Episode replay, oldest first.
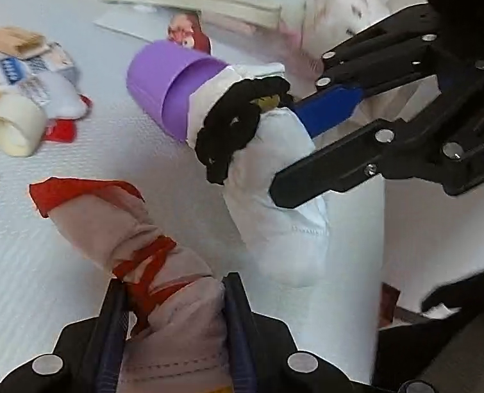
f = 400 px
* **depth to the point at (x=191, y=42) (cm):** 31.8
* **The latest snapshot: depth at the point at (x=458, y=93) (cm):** 13.1
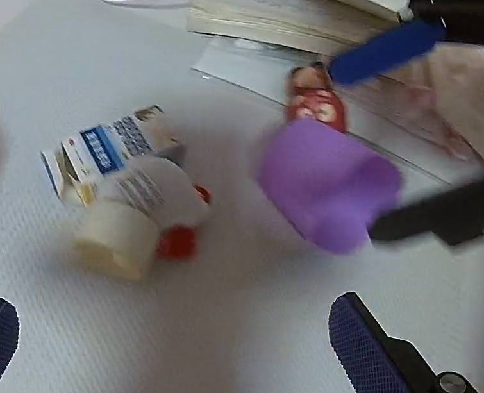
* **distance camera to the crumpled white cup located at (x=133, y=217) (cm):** 18.9
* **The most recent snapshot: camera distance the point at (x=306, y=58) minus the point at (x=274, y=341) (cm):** 12.9
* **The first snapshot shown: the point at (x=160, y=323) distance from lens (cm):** 10.4
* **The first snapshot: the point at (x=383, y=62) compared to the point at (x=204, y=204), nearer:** point at (x=383, y=62)
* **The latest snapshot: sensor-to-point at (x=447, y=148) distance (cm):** 32.7
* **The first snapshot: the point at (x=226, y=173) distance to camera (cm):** 16.0
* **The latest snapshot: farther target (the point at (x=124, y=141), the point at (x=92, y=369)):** point at (x=124, y=141)
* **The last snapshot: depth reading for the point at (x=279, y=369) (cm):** 20.5
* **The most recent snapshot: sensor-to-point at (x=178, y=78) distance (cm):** 29.9
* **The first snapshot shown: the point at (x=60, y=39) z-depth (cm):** 32.7
